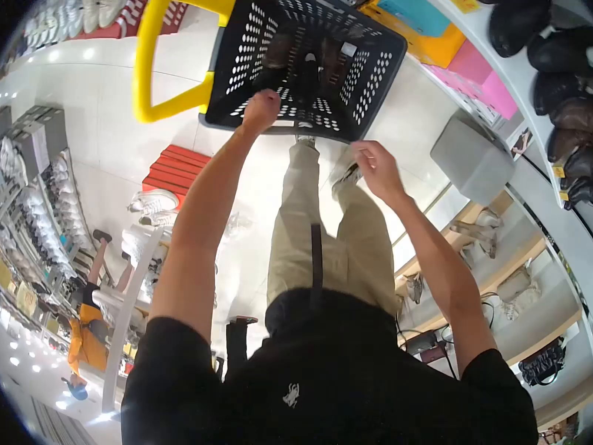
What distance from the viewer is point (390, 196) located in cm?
39.5

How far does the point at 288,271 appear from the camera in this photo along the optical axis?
0.525 meters

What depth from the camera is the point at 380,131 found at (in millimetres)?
1197

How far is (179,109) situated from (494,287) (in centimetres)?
148.8

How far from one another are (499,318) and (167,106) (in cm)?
166.6

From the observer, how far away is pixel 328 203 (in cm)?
114.1

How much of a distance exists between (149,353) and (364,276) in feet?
1.656

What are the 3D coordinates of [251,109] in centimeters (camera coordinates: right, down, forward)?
(-9.6, -23.3, 42.5)

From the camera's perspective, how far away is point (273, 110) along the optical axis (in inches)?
18.14

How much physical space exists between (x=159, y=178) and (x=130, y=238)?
1.166 feet

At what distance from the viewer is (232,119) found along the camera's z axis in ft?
1.749

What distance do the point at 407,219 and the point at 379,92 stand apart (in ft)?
1.331

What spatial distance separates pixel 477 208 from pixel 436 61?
35.22 inches

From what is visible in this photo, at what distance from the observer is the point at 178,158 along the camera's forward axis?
3.526ft

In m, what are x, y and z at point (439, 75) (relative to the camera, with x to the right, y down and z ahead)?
(0.615, -0.651, 0.689)

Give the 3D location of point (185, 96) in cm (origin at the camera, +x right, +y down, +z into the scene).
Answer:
(-20.5, -22.5, 32.9)

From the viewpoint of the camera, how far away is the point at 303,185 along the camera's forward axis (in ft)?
2.283

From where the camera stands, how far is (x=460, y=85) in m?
0.594
